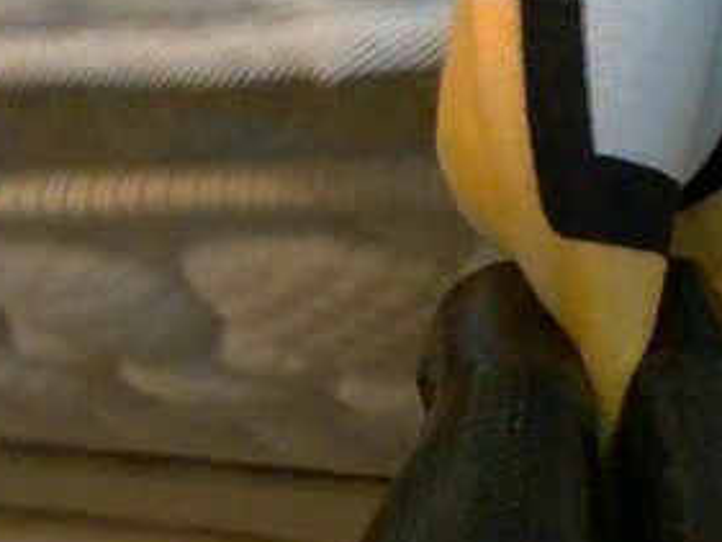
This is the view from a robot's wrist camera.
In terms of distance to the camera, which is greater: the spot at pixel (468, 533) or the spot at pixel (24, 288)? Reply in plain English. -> the spot at pixel (24, 288)
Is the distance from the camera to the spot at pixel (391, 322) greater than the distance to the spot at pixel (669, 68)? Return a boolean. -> True
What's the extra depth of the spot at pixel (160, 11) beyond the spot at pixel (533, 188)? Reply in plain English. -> 8.6 cm behind.
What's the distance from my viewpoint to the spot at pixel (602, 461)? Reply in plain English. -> Estimated at 7.2 cm.
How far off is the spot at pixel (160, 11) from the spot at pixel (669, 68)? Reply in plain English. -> About 10.4 cm apart.
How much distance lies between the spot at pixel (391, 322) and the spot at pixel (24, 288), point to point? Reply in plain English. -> Close to 10.2 cm.
